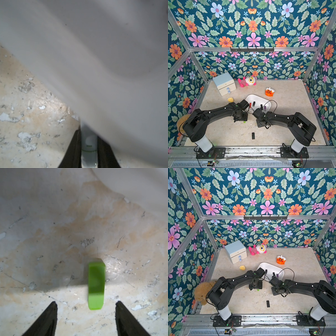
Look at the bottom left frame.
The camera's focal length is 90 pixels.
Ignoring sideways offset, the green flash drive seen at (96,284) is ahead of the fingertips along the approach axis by 1.4 cm.
